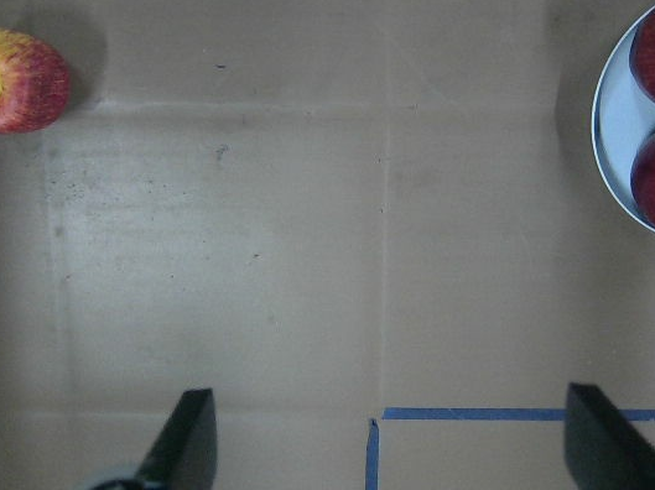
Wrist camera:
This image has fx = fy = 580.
In the photo, the pale red-and-yellow apple @ (8, 81) is found to the left of the gripper.
Projected onto the approach axis, the distance from the fingertips to the pale red-and-yellow apple @ (8, 81) comes to 20 centimetres.
In the gripper's frame, the pale red-and-yellow apple @ (8, 81) sits relative to its pointing line, up or down, at 11 centimetres up.
